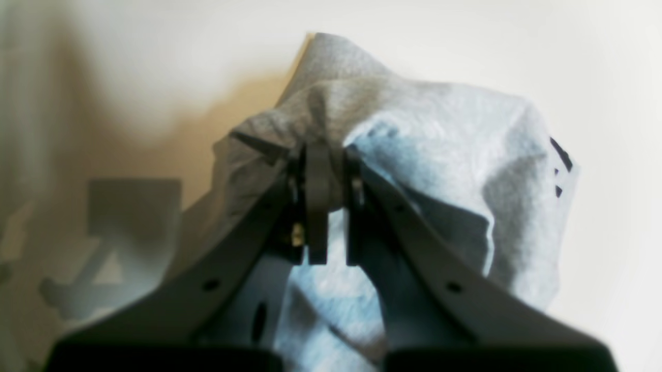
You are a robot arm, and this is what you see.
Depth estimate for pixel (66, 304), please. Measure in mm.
It's about 150 millimeters away.
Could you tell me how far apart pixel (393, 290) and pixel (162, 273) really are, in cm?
Best guess: 14.0 centimeters.
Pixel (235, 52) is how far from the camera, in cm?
It's about 16.9 centimeters away.
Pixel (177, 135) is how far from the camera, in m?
Estimated at 0.161 meters.
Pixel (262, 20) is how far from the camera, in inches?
About 6.8 inches from the camera.
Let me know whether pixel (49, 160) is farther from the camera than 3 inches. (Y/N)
Y.
